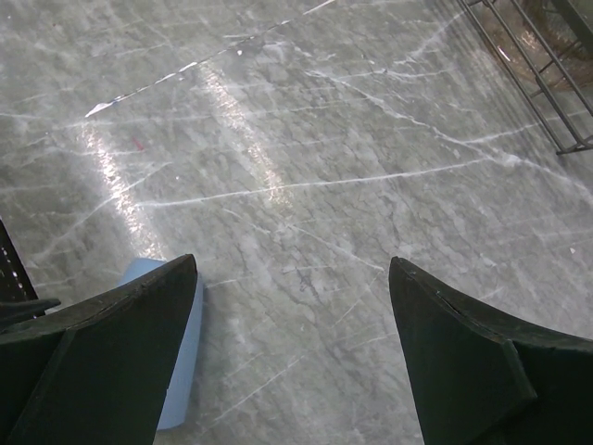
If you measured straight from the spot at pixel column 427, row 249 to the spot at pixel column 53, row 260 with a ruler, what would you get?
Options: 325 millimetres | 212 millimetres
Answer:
325 millimetres
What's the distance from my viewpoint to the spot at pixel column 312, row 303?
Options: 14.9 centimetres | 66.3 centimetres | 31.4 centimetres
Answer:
31.4 centimetres
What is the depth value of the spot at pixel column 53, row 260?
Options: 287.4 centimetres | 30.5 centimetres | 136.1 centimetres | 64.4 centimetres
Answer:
30.5 centimetres
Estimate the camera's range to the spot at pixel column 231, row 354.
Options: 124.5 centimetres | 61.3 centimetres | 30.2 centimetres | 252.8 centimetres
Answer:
30.2 centimetres
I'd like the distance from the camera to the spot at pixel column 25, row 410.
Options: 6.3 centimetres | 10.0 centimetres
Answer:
6.3 centimetres
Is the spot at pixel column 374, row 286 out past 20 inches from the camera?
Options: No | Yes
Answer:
No
